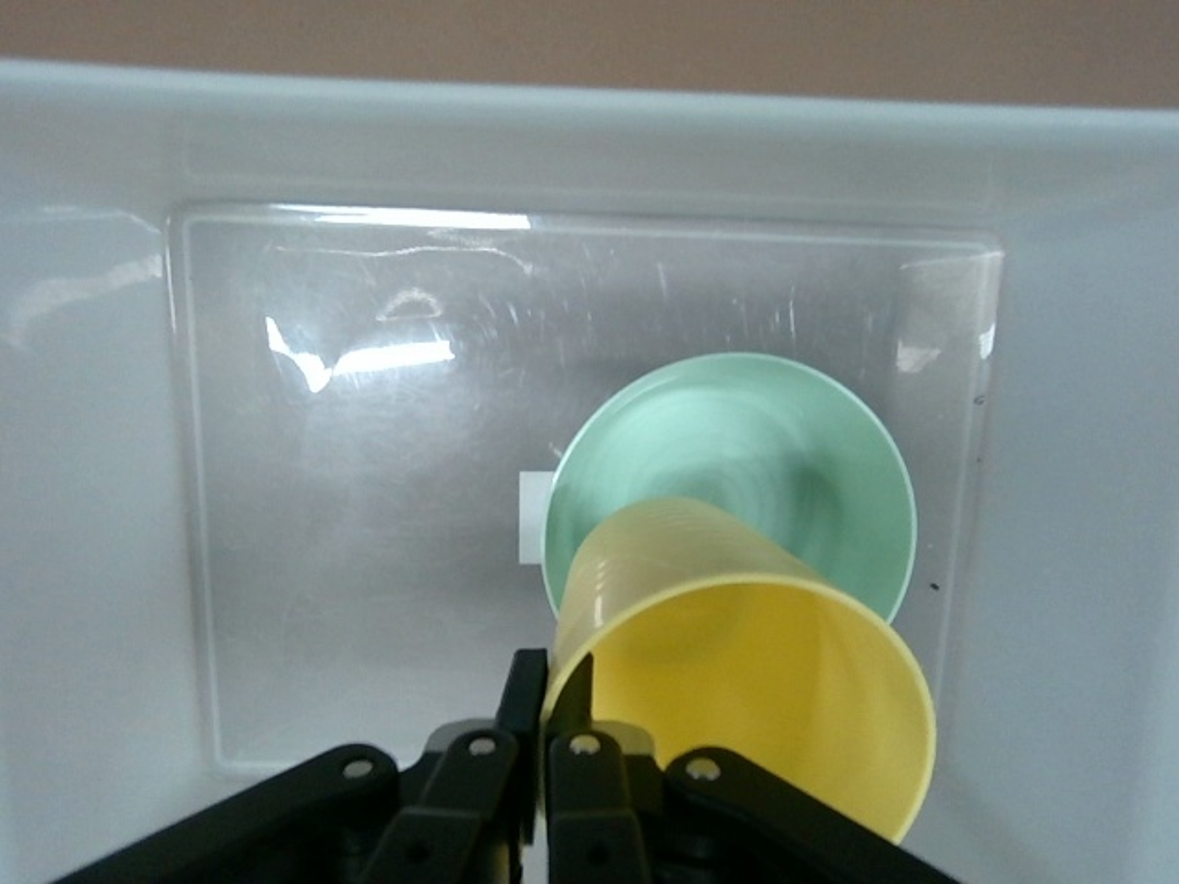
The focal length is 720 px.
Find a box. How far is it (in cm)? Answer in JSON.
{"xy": [317, 317], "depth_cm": 25.1}
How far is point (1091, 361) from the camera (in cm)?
22.2
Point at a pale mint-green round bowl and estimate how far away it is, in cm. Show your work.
Location: (750, 433)
Edge pixels: (556, 479), (913, 490)
Size in the image = √((913 - 556)² + (490 - 479)²) = 357 px
True size ≈ 12.5 cm
Depth = focal length · true size / size in the image = 720 · 12.5 / 357 = 25.2 cm
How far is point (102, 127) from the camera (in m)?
0.174
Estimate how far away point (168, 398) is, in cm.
24.8
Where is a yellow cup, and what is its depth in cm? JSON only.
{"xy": [723, 645], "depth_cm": 23.2}
